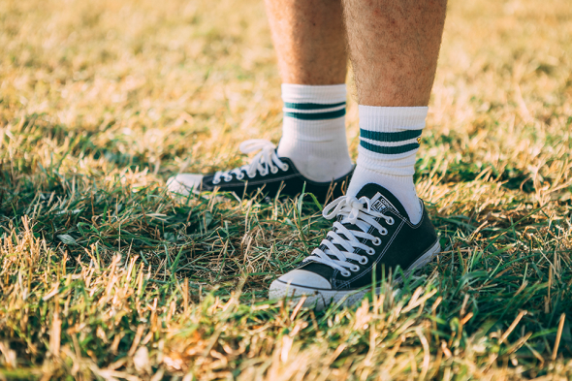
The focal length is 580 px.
I need to know which is larger in reality, the black sneaker at column 260, row 177 or the sock cuff at column 392, row 118. the black sneaker
Say how far the rubber toe cap at column 305, row 279 is from the sock cuff at column 392, row 118. 244 mm
Jaw opening for the white sock at column 390, row 152? 82 mm
Grasp planning: width of the black sneaker at column 260, row 177? 94 mm
whats closer to the camera the black sneaker at column 260, row 177 or the white sock at column 390, row 152 the white sock
What is the direct line distance between the white sock at column 390, row 152 and the white rubber sole at column 334, row 295? 208 mm
